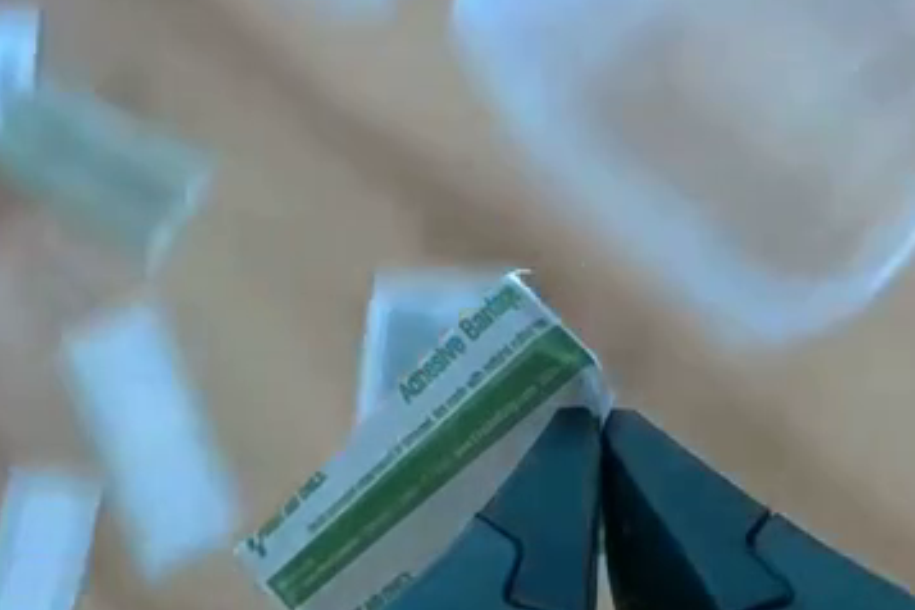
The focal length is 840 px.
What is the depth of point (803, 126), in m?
0.292
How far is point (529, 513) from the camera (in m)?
0.076
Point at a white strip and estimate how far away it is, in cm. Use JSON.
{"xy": [32, 583], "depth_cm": 26.6}
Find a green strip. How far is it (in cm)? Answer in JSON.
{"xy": [554, 357], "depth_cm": 11.5}
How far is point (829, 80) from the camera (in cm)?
29.7
